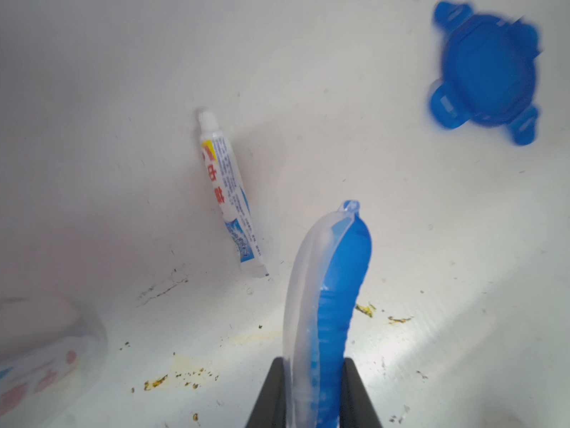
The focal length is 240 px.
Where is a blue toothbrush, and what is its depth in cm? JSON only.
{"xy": [330, 281], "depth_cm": 8.6}
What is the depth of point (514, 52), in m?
0.20
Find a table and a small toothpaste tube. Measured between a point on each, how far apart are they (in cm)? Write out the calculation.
Table: pixel (176, 377), depth ~ 15.3 cm
Small toothpaste tube: pixel (229, 192), depth ~ 16.0 cm
Difference across the image ~ 11.6 cm
Depth difference = 16.0 - 15.3 = 0.7 cm
Total distance = sqrt(difference across the image**2 + depth difference**2) = sqrt(11.6**2 + 0.7**2) = 11.6 cm
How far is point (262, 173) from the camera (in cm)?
16.7
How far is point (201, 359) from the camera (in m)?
0.15
